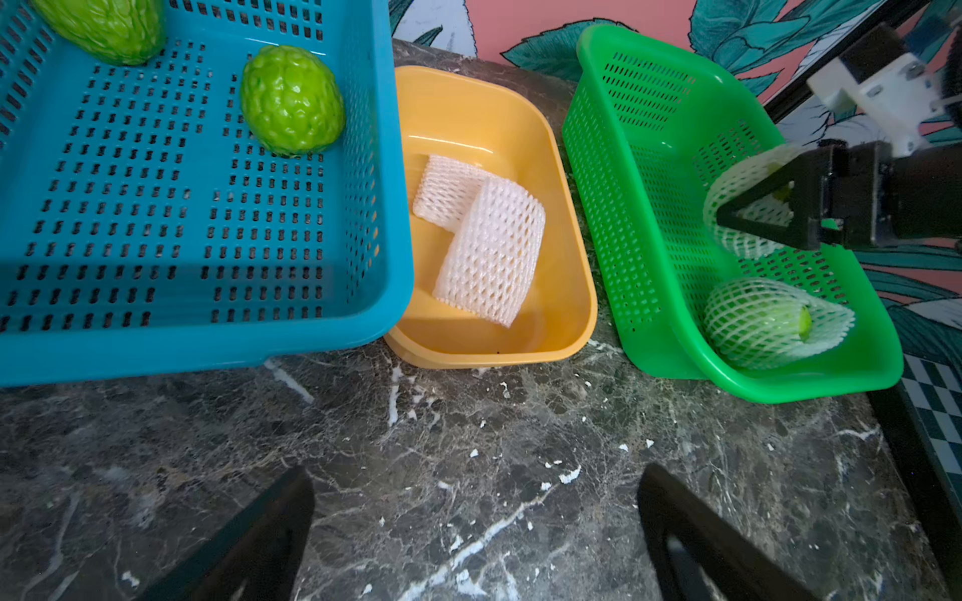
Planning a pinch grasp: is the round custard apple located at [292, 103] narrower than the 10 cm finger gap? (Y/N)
Y
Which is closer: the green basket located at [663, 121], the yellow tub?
the yellow tub
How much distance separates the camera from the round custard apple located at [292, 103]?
23.9 cm
